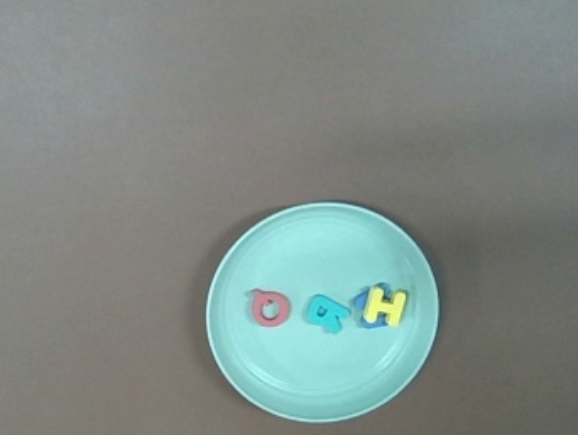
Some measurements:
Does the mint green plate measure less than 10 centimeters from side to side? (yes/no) No
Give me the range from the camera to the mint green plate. Approx. 60.1 centimeters
